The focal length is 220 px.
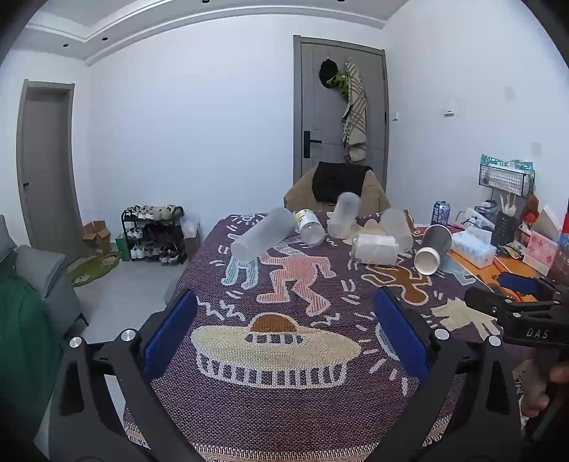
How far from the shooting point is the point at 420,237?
0.599 meters

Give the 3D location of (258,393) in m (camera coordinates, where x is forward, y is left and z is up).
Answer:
(0.194, 0.029, -0.188)

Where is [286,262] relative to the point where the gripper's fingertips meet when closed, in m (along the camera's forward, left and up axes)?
(0.353, -0.005, -0.043)

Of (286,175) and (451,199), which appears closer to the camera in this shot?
(451,199)

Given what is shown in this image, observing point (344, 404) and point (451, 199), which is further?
point (451, 199)

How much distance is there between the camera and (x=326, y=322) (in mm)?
302

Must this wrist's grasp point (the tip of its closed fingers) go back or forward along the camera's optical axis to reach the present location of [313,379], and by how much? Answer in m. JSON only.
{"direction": "forward", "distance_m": 0.083}

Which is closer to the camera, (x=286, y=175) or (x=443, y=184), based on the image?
(x=443, y=184)

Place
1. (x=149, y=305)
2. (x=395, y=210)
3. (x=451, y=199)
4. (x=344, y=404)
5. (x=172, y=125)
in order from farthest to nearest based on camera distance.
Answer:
(x=172, y=125) → (x=149, y=305) → (x=451, y=199) → (x=395, y=210) → (x=344, y=404)

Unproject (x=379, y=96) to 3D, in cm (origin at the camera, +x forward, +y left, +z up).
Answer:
(162.6, -88.3, 122.0)

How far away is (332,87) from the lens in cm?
159.3

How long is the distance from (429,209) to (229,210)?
1.656m

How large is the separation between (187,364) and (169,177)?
194.2 centimetres

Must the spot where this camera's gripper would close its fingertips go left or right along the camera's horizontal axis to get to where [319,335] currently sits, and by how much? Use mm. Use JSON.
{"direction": "right", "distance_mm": 50}

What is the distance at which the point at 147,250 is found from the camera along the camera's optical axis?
1821 mm

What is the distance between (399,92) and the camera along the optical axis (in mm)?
1428

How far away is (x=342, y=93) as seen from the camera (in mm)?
1600

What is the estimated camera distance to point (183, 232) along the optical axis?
1.820 metres

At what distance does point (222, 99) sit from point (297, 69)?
699mm

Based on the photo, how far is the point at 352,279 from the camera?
41.6cm

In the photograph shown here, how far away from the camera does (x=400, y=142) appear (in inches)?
61.97

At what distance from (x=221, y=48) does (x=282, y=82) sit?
67.4 cm

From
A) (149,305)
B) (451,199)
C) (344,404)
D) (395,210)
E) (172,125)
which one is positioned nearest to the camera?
(344,404)

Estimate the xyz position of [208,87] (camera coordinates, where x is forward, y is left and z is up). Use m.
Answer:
(1.539, 0.658, 1.218)

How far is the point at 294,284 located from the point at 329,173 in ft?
2.988

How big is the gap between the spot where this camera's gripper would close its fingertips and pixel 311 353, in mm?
181

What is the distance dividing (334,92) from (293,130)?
519mm
